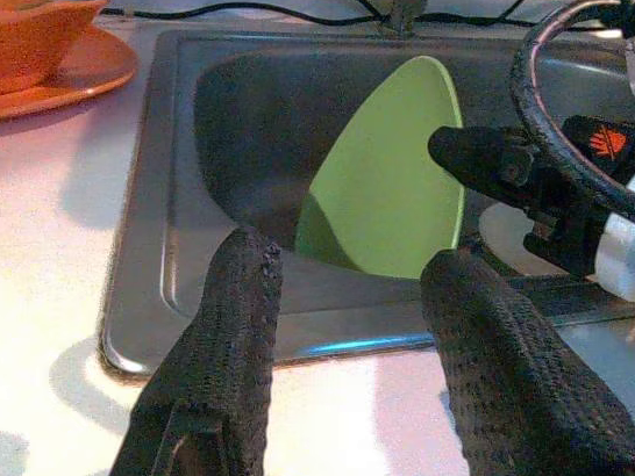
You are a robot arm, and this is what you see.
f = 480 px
I need to know if the spot at x=358, y=29 is closer than 1 m to the camera. (yes/no)

yes

Estimate the distance between the camera and the spot at x=59, y=239. I need it in meters.

0.200 m

Range to the spot at x=108, y=288 in meters?

0.182 m

How do the spot at x=58, y=121 and the spot at x=72, y=386 compare, which is closer to the camera?

the spot at x=72, y=386

